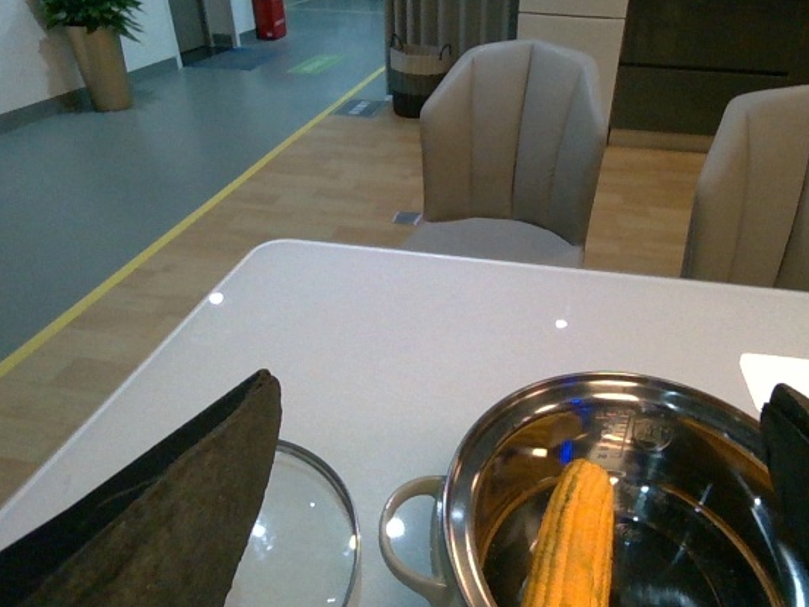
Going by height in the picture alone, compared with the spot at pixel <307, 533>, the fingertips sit higher.
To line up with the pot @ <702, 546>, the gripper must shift right.
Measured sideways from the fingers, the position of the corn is 1.8 inches to the right.
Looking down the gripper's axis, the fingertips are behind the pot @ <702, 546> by 6.8 inches.
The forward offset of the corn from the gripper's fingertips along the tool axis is 4.2 inches.
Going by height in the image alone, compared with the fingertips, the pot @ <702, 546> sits lower.
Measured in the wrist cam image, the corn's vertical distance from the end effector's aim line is 8.2 inches down.
